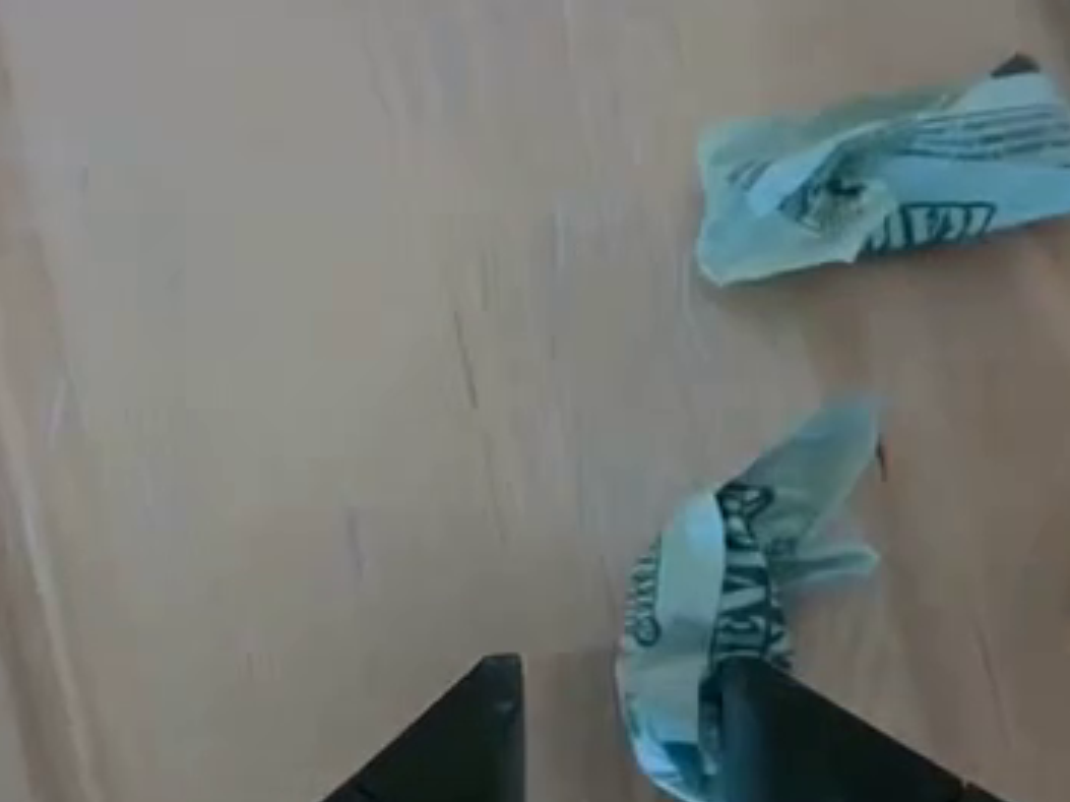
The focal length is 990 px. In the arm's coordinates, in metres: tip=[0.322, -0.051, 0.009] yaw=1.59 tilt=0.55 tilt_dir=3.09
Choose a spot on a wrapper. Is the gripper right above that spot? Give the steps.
Wrapper: pixel (666, 730)
Spot straight below the gripper: (626, 702)
Gap right in the picture ≈ 0.005 m
Gap up in the picture ≈ -0.003 m
Picture right, in the arm's axes = (cos(yaw), sin(yaw)) = (cos(1.59), sin(1.59)) = (-0.019, 1.000)
Picture up, in the arm's axes = (-sin(yaw), cos(yaw)) = (-1.000, -0.019)
Move = gap right × picture right + gap up × picture up = 0.005 × (-0.019, 1.000) + (-0.003) × (-1.000, -0.019) = (0.003, 0.005) m
Target = tip + move = (0.322, -0.051) + (0.003, 0.005) = (0.325, -0.046) m
Length of the move = √(0.003² + 0.005²) = 0.006 m
Lined up (within 0.02 m)? 0.006 < 0.02, so yes
